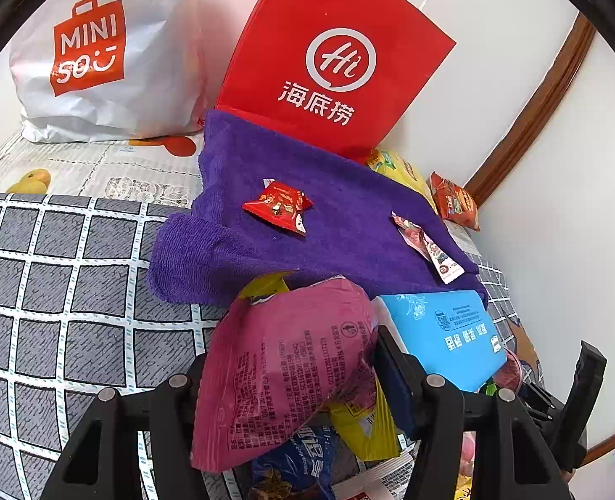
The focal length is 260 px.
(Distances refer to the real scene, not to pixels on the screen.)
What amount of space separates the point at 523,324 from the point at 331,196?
612mm

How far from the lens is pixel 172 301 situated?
13.6cm

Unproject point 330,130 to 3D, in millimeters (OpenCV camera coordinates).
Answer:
(30, -153, 307)

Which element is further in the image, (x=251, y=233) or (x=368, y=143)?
(x=368, y=143)

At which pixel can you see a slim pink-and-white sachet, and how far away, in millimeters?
(428, 246), 308 millimeters

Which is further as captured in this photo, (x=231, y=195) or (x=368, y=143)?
(x=368, y=143)

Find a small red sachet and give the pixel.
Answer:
(279, 207)

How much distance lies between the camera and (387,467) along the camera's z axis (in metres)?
0.111

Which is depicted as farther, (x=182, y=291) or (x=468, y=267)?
(x=468, y=267)

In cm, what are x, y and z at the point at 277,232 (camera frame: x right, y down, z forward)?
(-2.5, -1.4, 21.3)

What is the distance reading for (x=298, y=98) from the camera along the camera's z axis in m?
0.269

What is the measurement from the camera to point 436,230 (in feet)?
1.183

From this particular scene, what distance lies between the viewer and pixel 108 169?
0.583 ft

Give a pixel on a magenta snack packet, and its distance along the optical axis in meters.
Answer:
(286, 371), 0.073 meters

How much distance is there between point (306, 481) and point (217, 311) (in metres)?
0.112

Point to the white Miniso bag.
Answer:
(96, 65)

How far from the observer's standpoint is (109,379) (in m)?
0.091

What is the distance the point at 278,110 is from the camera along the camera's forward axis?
0.904 ft

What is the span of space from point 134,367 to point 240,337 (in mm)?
78

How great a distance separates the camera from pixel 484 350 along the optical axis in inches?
6.40

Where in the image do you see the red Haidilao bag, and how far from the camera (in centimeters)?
[331,65], 24.0 centimeters

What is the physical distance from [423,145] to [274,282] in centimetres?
53.1
